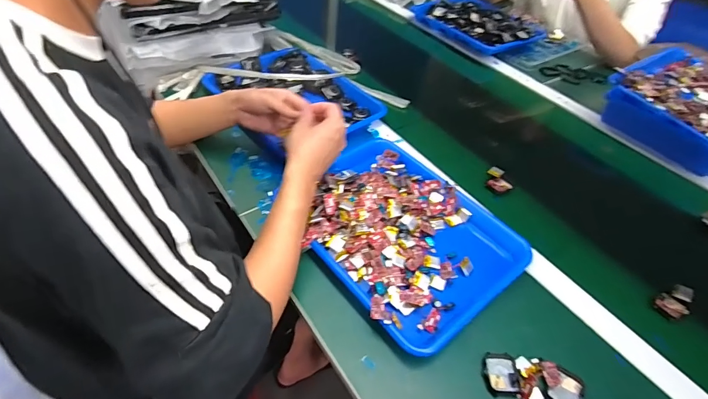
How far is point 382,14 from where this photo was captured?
48.83 inches

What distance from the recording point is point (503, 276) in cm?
52.5

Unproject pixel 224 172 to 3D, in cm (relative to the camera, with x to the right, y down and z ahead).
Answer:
(-21.5, -4.4, 64.6)

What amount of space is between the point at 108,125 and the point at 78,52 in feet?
0.420

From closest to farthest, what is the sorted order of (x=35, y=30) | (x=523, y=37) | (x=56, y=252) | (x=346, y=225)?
(x=56, y=252)
(x=35, y=30)
(x=346, y=225)
(x=523, y=37)

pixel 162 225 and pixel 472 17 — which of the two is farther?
pixel 472 17

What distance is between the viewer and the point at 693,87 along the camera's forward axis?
80.4cm

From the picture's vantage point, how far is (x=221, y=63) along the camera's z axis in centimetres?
82.8

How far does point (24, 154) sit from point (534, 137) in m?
1.129

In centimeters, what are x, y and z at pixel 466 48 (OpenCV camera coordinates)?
(28.6, -38.3, 99.0)

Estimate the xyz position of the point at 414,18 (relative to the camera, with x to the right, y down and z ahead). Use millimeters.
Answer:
(170, -513, 1107)

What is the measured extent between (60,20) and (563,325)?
0.613m

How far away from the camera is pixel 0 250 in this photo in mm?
283

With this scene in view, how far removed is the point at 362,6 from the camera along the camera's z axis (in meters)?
1.299

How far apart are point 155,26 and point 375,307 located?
640 millimetres

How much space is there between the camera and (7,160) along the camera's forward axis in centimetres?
24.5

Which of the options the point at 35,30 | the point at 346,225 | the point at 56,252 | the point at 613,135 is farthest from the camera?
the point at 613,135

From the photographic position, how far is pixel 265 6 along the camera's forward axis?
0.782 m

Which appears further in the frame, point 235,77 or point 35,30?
point 235,77

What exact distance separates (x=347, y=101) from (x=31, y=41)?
54.2 cm

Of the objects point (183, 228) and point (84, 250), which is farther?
point (183, 228)

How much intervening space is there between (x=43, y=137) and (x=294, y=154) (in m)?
0.278

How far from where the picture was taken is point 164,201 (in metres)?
0.309
